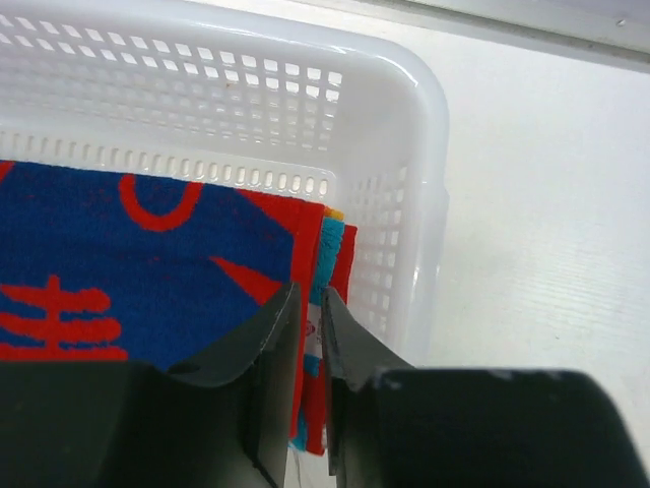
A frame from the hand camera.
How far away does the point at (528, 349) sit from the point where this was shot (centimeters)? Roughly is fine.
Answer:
29
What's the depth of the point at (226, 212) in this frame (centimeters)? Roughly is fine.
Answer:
20
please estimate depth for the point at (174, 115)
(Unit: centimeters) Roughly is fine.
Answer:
25
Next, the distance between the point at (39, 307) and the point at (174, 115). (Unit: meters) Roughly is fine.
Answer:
0.13
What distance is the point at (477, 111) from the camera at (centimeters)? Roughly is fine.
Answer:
29
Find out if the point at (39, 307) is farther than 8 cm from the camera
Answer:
yes
